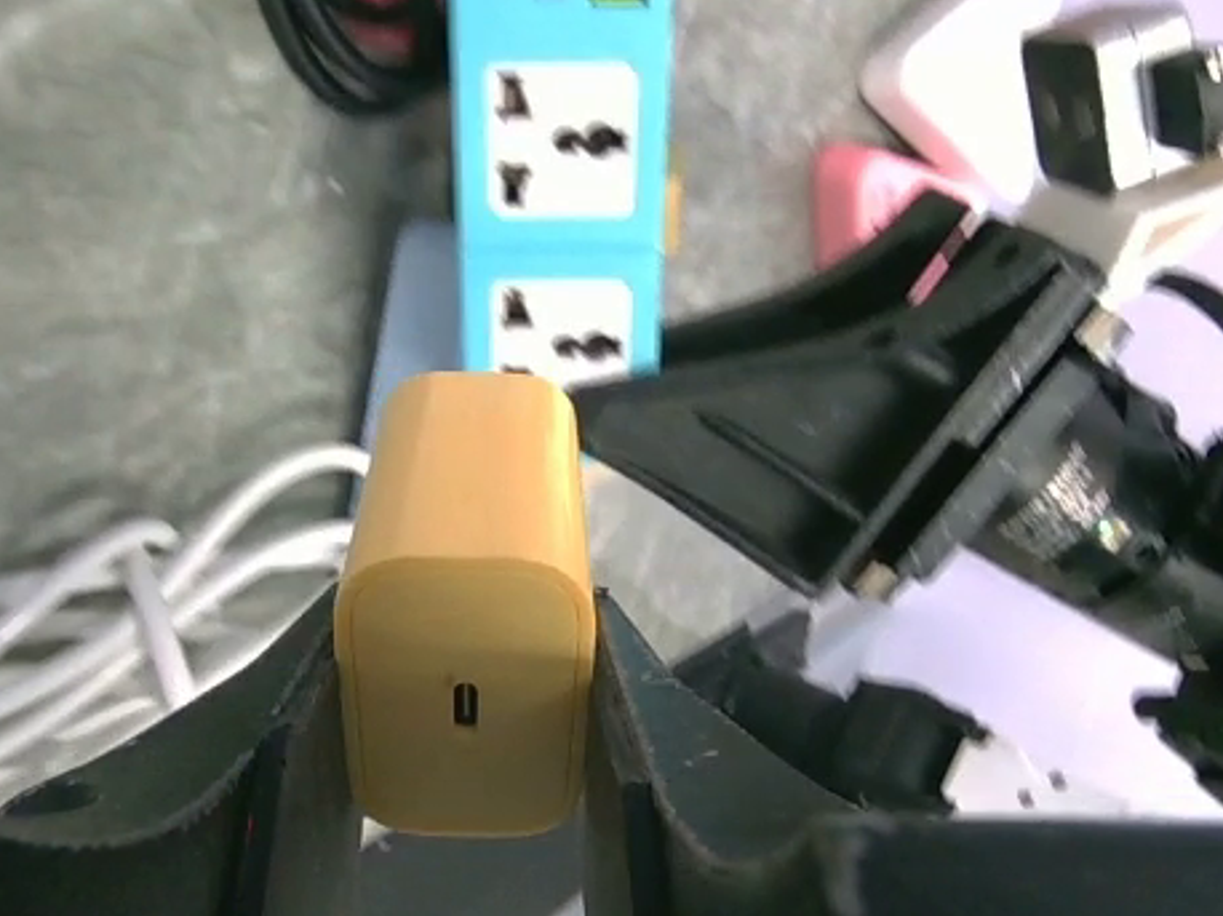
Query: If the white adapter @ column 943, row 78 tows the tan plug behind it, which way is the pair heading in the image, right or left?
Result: right
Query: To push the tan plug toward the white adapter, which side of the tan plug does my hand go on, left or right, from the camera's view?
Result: left
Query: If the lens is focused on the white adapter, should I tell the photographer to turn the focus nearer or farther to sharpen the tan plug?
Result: nearer
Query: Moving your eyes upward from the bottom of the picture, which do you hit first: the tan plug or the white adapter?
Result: the tan plug
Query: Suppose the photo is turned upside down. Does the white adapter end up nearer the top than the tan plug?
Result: no
